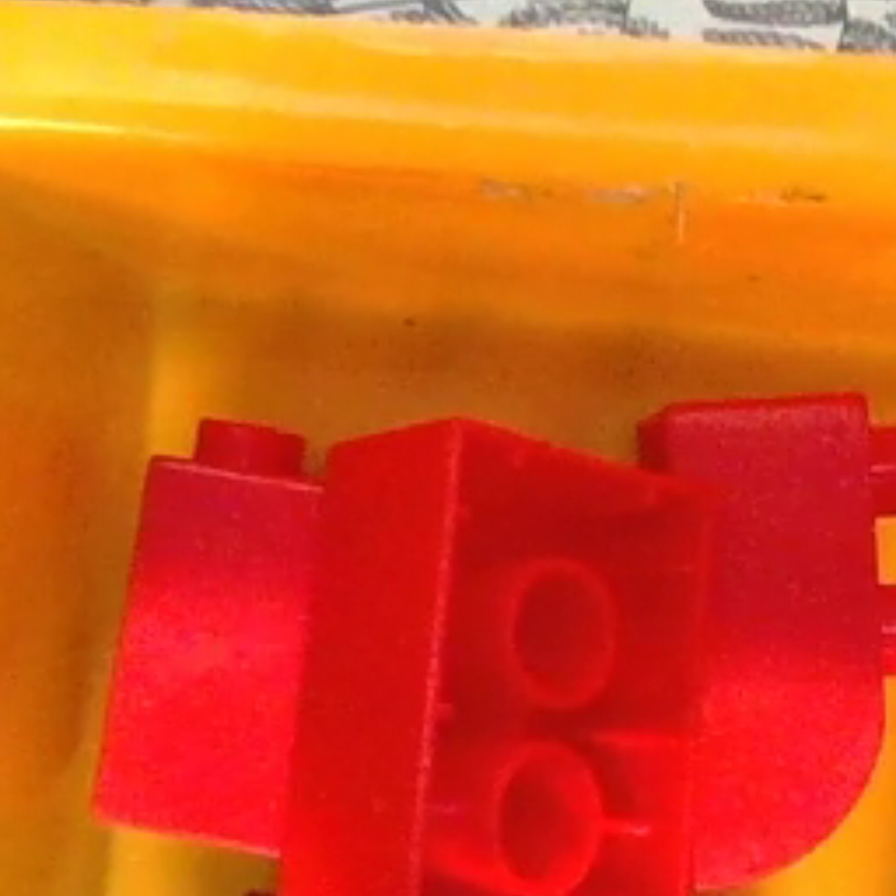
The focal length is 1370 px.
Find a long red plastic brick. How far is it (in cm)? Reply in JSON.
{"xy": [491, 820], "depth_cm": 11.4}
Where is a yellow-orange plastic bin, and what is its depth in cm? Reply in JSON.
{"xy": [400, 106], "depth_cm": 9.0}
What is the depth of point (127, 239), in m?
0.134
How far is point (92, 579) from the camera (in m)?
0.159
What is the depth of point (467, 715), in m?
0.115
